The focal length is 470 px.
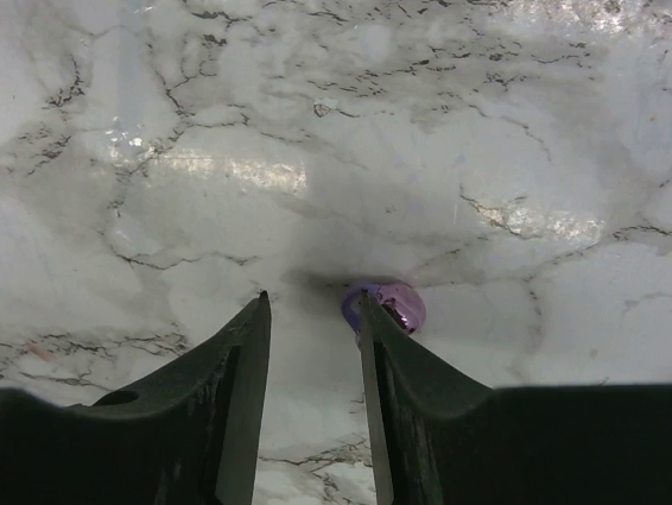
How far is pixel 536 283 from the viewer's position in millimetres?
154

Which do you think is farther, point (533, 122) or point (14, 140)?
point (14, 140)

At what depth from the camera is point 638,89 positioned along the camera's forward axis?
0.126 metres

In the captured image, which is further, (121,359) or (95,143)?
(121,359)

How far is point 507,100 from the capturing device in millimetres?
132

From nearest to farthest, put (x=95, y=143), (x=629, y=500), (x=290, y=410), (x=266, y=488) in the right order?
(x=629, y=500) < (x=95, y=143) < (x=290, y=410) < (x=266, y=488)

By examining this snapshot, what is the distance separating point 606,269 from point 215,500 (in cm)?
13.3

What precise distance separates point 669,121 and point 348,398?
0.141 metres

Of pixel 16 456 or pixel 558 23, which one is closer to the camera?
pixel 16 456

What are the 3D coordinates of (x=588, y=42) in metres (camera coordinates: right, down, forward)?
(0.067, -0.056, 0.123)

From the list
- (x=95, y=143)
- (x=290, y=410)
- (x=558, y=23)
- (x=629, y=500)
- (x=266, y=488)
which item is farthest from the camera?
(x=266, y=488)

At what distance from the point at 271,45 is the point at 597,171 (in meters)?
0.103

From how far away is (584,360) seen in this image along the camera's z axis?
0.538 feet

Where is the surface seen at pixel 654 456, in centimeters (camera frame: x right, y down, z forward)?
(2.1, 1.4, 3.1)

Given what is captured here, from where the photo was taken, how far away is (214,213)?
159 millimetres

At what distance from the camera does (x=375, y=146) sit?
0.468 feet

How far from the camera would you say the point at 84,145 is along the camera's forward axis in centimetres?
15.5

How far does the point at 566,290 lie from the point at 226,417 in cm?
11.8

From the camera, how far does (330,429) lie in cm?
19.4

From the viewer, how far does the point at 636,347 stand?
0.522 feet

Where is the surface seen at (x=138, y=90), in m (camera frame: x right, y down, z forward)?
(-0.062, -0.051, 0.145)

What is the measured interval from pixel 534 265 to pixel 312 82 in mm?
91

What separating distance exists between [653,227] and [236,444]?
5.30 inches
